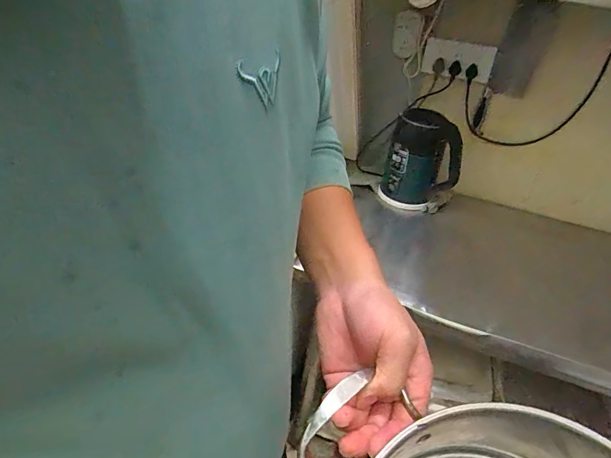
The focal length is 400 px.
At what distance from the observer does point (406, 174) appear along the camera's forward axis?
114.3 cm

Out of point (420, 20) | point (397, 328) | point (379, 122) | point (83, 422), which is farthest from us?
point (379, 122)

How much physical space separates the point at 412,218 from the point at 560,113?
18.77 inches

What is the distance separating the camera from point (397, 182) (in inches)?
45.31

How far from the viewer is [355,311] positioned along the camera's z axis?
0.303 metres

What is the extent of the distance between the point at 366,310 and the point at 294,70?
0.174 m

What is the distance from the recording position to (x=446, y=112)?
44.35 inches

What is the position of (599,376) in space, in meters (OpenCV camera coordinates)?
(0.578, 0.289, 0.758)

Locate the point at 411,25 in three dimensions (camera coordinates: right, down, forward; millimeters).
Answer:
(299, -570, 1108)

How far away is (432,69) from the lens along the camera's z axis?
1111mm

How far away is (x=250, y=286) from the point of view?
0.807ft

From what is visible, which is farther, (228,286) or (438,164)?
(438,164)

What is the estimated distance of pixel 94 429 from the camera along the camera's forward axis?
0.689ft

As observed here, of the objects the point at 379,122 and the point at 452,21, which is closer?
the point at 452,21

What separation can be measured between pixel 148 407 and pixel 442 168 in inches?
39.91

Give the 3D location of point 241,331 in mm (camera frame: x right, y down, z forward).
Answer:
(-40, 64, 253)

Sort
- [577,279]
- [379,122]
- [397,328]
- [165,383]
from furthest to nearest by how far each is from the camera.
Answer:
[379,122], [577,279], [397,328], [165,383]

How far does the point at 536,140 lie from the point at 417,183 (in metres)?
0.354

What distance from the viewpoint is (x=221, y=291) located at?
23.1 centimetres

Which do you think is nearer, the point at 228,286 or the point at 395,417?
the point at 228,286

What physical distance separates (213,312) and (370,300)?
0.122 meters

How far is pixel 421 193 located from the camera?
1.128 m

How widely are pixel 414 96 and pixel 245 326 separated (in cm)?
106.8
